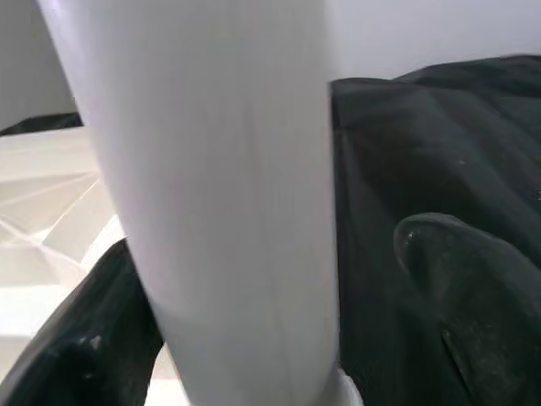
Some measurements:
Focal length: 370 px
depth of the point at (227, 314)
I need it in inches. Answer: 2.4 inches
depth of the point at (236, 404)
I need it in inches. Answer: 2.8 inches
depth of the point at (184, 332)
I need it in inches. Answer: 2.6 inches
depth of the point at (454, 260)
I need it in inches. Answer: 3.0 inches
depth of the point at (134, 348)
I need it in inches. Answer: 2.5 inches
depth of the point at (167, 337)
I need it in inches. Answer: 2.8 inches
